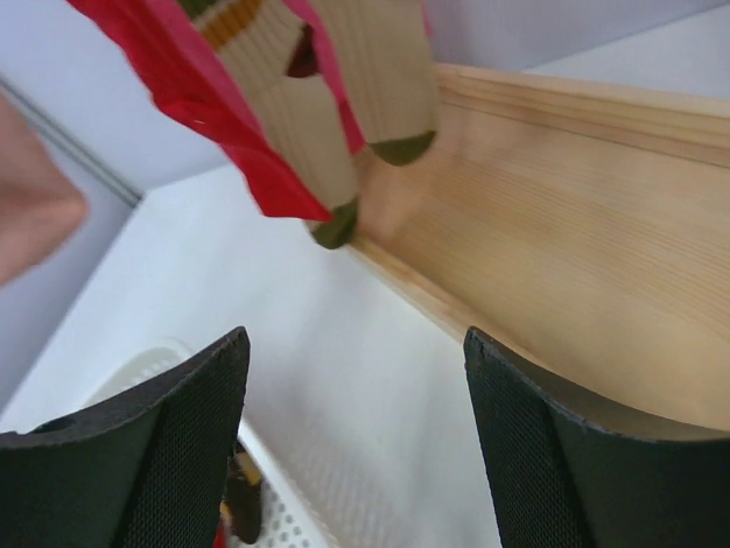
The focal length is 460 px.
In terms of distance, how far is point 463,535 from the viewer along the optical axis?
278 millimetres

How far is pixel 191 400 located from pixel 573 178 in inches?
14.96

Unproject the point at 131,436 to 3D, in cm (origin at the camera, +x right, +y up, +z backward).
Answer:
(-3.8, -2.6, -7.3)

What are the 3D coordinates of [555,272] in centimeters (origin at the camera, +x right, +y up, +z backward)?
(14.6, 0.1, -34.8)

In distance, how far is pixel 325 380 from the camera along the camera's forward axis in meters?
0.403

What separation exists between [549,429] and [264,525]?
0.324 metres

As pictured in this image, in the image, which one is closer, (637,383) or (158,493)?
(158,493)

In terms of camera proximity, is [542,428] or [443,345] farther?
[443,345]

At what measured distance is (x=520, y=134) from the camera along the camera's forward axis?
45.7 centimetres

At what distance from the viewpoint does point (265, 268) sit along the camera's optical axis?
551 mm

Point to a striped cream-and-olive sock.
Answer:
(329, 124)

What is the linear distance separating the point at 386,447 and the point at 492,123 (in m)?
0.348

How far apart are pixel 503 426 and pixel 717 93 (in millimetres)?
415

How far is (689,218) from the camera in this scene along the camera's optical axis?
0.319m

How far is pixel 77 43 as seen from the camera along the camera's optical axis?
2.195ft

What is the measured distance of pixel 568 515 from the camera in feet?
0.249

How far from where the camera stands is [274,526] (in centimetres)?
33.7
